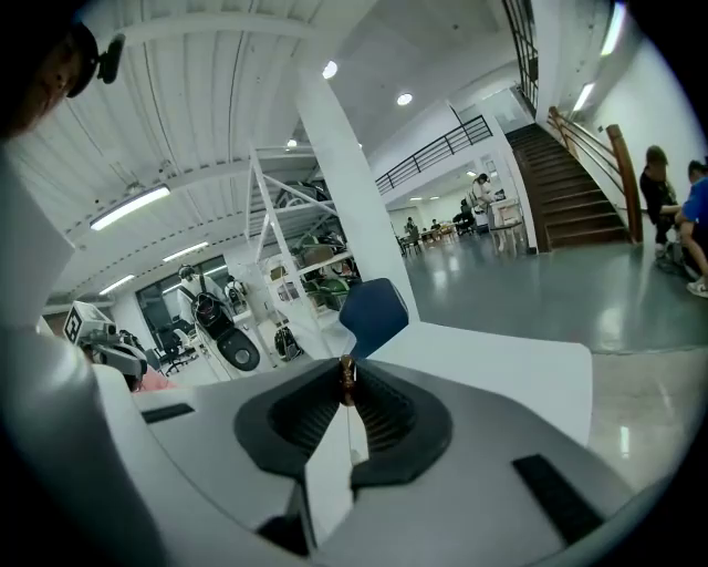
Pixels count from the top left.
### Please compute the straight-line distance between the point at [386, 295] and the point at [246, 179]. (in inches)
124.3in.

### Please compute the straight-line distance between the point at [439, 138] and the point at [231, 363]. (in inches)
298.2in.

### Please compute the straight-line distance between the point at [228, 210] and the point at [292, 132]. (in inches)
97.3in.

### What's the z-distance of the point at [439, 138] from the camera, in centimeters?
429.5cm.

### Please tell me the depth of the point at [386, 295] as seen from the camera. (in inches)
37.9in.

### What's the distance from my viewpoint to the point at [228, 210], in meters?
3.089m.

